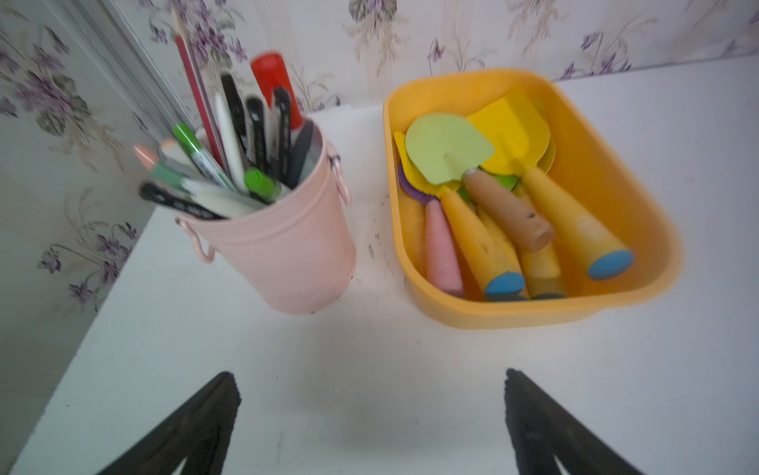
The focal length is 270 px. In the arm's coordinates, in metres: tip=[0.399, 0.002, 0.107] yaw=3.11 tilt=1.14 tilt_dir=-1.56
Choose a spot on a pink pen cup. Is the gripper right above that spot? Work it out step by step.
Pink pen cup: pixel (288, 246)
Spot straight below the gripper: (392, 418)
Offset right in the image ≈ -0.052 m
Offset up in the image ≈ 0.073 m
Image right, in the arm's axes = (cos(yaw), sin(yaw)) = (cos(3.11), sin(3.11)) = (-1.000, 0.032)
Image up, in the arm's axes = (-sin(yaw), cos(yaw)) = (-0.032, -1.000)
Move = offset right × image right + offset up × image up = -0.052 × (-1.000, 0.032) + 0.073 × (-0.032, -1.000) = (0.050, -0.075) m
New position = tip + move = (0.399, 0.002) + (0.050, -0.075) = (0.449, -0.073) m
Distance to move = √(0.050² + (-0.075)²) = 0.090 m
Lined up (within 0.02 m)? 0.090 ≥ 0.02, so no
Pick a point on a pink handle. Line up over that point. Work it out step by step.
Pink handle: pixel (206, 258)
Spot straight below the gripper: (392, 418)
Offset right in the image ≈ -0.115 m
Offset up in the image ≈ 0.078 m
Image right, in the arm's axes = (cos(yaw), sin(yaw)) = (cos(3.11), sin(3.11)) = (-1.000, 0.032)
Image up, in the arm's axes = (-sin(yaw), cos(yaw)) = (-0.032, -1.000)
Move = offset right × image right + offset up × image up = -0.115 × (-1.000, 0.032) + 0.078 × (-0.032, -1.000) = (0.113, -0.082) m
New position = tip + move = (0.399, 0.002) + (0.113, -0.082) = (0.512, -0.080) m
Distance to move = √(0.113² + (-0.082)²) = 0.140 m
Lined up before the move (within 0.02 m)? 0.140 ≥ 0.02, so no
